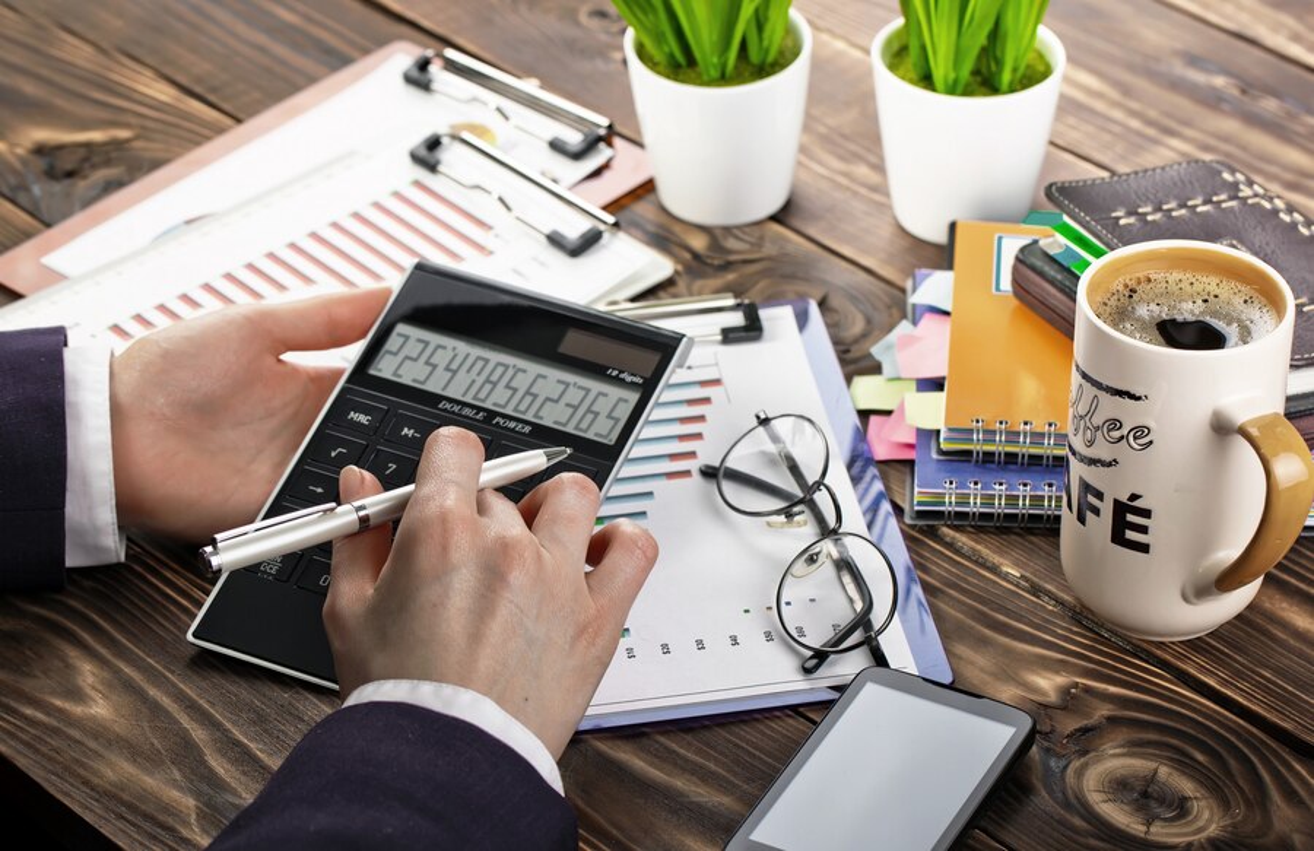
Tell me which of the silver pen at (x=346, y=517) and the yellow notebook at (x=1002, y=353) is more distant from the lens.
yellow notebook
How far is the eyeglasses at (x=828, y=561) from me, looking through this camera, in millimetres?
918
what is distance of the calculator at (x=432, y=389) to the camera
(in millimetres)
955
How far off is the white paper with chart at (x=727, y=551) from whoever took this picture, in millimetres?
928
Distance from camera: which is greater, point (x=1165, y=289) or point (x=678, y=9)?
point (x=678, y=9)
